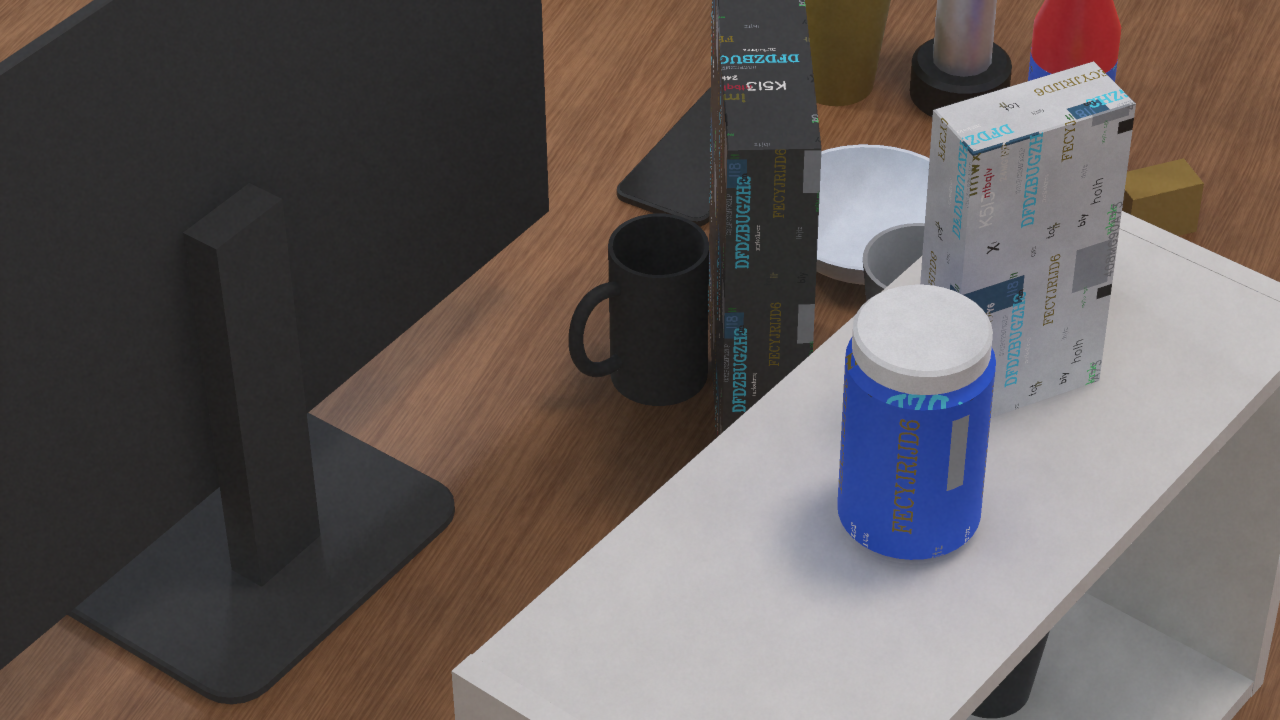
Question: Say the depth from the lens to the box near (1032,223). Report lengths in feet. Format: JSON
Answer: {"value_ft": 4.6}

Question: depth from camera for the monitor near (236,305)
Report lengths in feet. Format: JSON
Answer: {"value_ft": 5.4}

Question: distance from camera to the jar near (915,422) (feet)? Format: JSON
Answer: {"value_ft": 4.4}

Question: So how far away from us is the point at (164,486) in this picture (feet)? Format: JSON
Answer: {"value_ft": 5.6}

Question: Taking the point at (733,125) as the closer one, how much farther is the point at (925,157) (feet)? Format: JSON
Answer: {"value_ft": 1.3}

